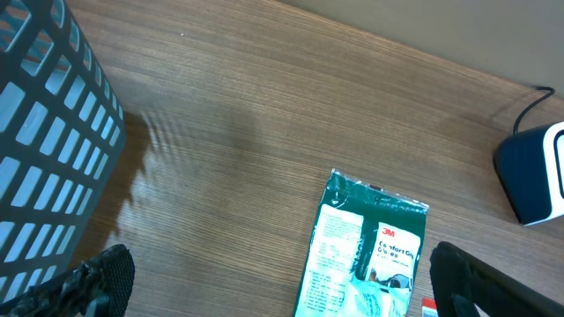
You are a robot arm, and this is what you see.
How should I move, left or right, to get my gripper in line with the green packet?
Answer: Right
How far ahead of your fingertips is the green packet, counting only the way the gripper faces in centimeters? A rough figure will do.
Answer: Around 20cm
